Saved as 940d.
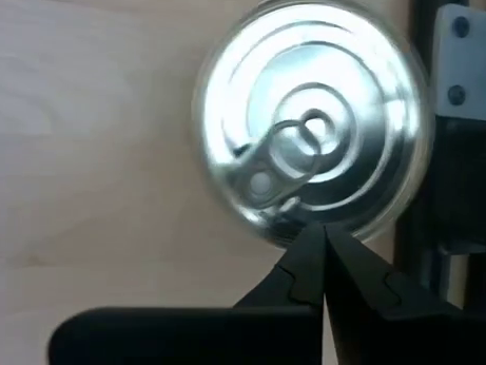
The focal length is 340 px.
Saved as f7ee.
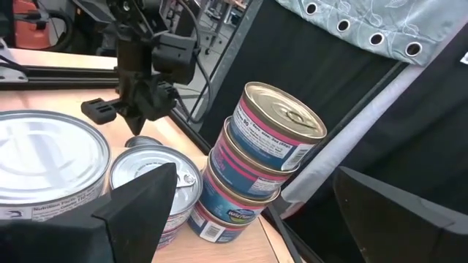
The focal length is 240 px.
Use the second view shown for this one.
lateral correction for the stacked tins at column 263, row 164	Right
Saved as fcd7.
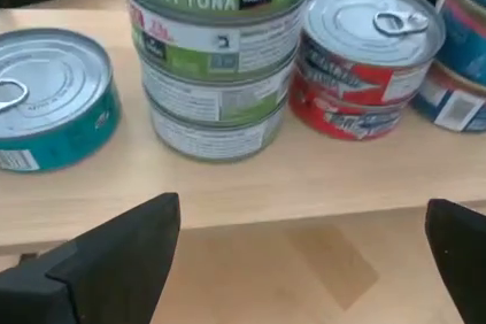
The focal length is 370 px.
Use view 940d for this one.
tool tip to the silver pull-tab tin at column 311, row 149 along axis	2.0 cm
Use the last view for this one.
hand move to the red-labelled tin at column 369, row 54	Right: 4.0 cm / up: 3.3 cm / forward: 10.0 cm
